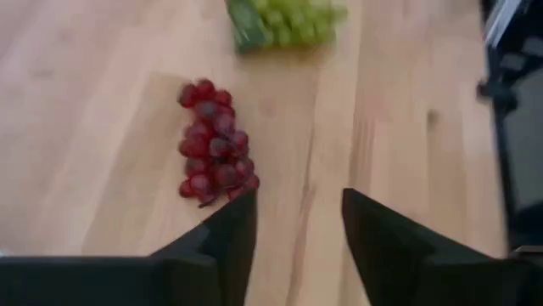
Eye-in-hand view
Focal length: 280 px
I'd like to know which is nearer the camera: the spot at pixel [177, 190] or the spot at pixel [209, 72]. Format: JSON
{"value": "spot at pixel [177, 190]"}
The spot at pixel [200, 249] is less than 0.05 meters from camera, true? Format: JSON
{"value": false}
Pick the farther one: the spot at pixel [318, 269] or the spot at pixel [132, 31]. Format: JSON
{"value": "spot at pixel [132, 31]"}
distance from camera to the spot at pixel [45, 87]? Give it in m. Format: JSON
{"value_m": 0.280}
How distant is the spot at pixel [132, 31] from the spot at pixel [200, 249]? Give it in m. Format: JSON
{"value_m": 0.338}
